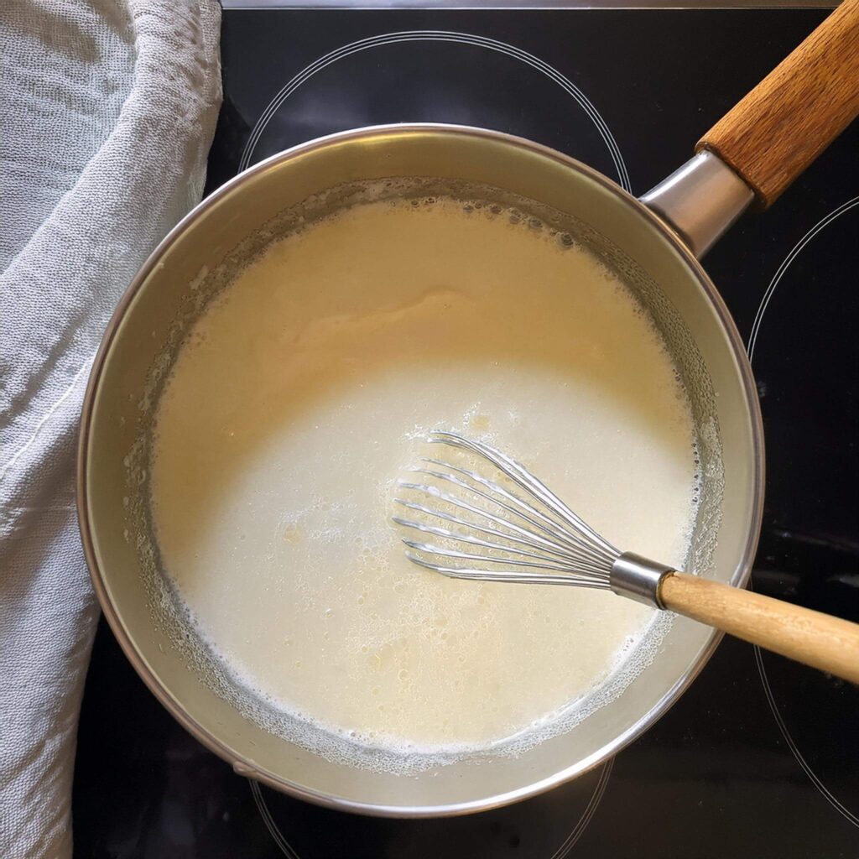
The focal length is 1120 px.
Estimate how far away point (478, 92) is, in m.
0.365
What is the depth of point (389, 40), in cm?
36.4
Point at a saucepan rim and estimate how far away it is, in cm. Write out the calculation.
Location: (153, 679)
Opposite edges: (200, 741), (638, 200)
Size in pixels = sqrt((638 - 200)^2 + (741 - 200)^2) = 696 px
Actual size: about 20.0 cm
Distance = focal length * actual size / size in pixels = 1120 * 20.0 / 696 = 32.2 cm
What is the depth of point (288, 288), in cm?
37.5
